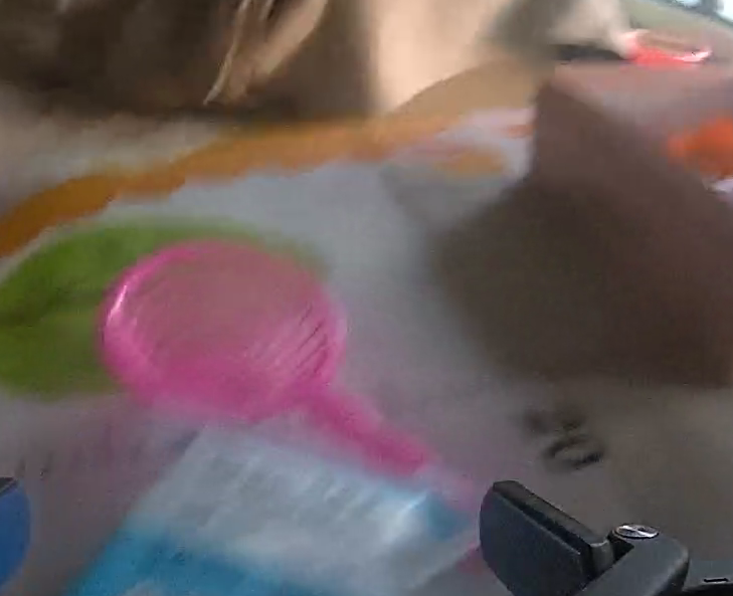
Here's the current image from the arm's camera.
Question: How far does the spot at x=562, y=153 lie from the point of view of this shot (metres)? Tell me briefly.
Answer: Around 0.377 m.

Question: Looking at this photo, is the spot at x=26, y=86 or the spot at x=630, y=545 farther from where the picture was taken? Answer in a sentence.
Answer: I think the spot at x=26, y=86.

Question: Which of these is closer to the viewer: the spot at x=448, y=413 or the spot at x=230, y=53? Answer in a sentence.
Answer: The spot at x=448, y=413 is the nearer one.

Question: How far does the camera sit from the spot at x=296, y=94 (metres)? Answer in a sentence.
Answer: It's 0.699 m away.

